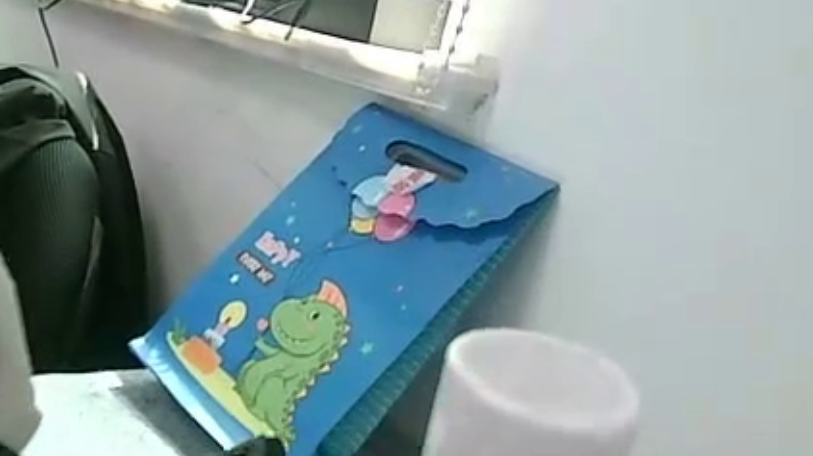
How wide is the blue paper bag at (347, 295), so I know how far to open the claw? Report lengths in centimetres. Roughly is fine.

approx. 27 cm

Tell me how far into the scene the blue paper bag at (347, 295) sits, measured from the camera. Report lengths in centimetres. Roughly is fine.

approx. 57 cm

